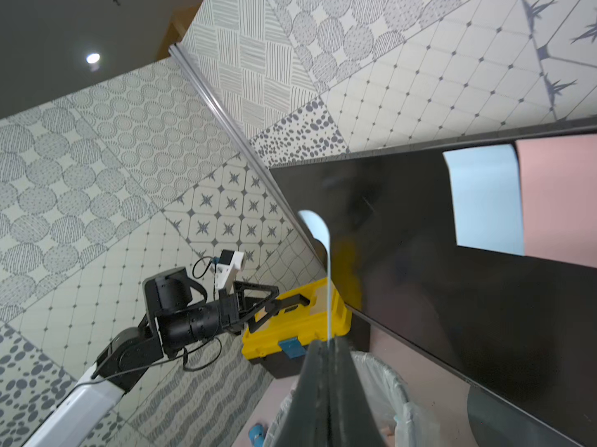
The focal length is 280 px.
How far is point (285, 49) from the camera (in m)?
0.66
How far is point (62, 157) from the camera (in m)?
0.66
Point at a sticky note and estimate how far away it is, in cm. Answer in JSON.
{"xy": [484, 167], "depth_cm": 20.5}
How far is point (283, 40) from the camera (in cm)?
64.8
